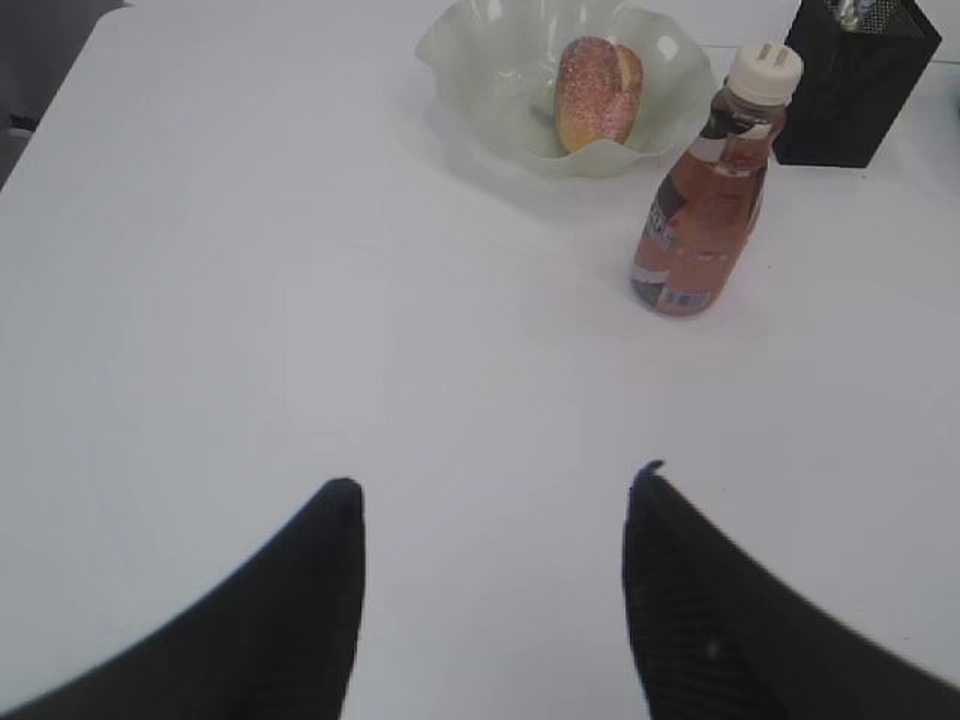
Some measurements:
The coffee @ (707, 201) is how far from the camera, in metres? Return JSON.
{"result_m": 0.392}

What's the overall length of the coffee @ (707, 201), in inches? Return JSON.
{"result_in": 6.4}

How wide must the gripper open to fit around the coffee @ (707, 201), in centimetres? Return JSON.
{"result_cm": 4.7}

